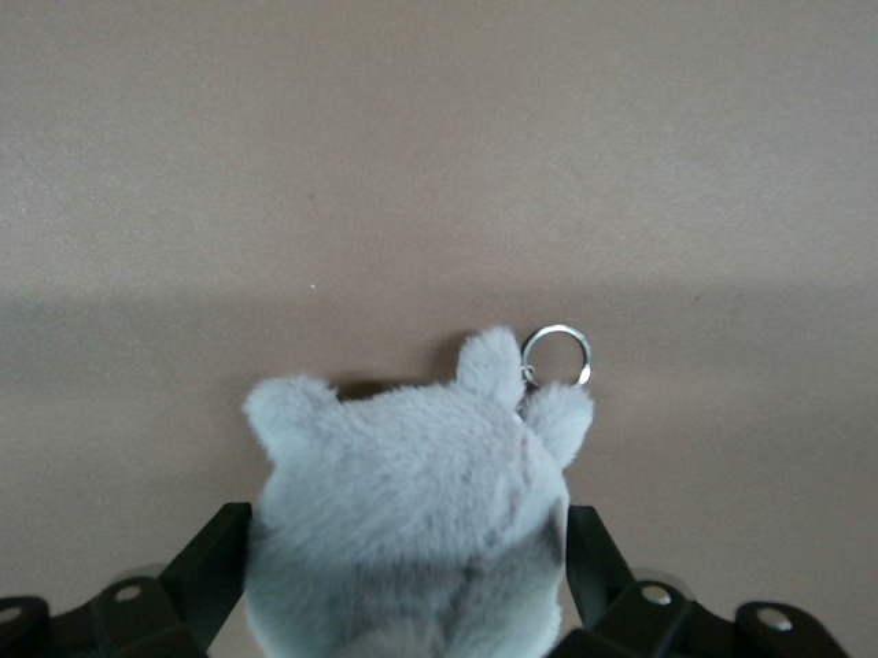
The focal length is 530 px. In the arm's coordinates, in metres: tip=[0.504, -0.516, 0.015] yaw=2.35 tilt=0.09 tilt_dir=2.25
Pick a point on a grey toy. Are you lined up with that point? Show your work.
Grey toy: at (412, 509)
Spot straight below the gripper: (410, 535)
Offset right in the image ≈ 0.000 m
Offset up in the image ≈ 0.024 m
Image right, in the arm's axes = (cos(yaw), sin(yaw)) = (cos(2.35), sin(2.35)) = (-0.703, 0.711)
Image up, in the arm's axes = (-sin(yaw), cos(yaw)) = (-0.711, -0.703)
Move = offset right × image right + offset up × image up = 0.000 × (-0.703, 0.711) + 0.024 × (-0.711, -0.703) = (-0.017, -0.017) m
Goal = tip + move = (0.504, -0.516) + (-0.017, -0.017) = (0.487, -0.533) m
Distance to move = √((-0.017)² + (-0.017)²) = 0.024 m
Lined up (within 0.02 m)? 0.024 ≥ 0.02, so no
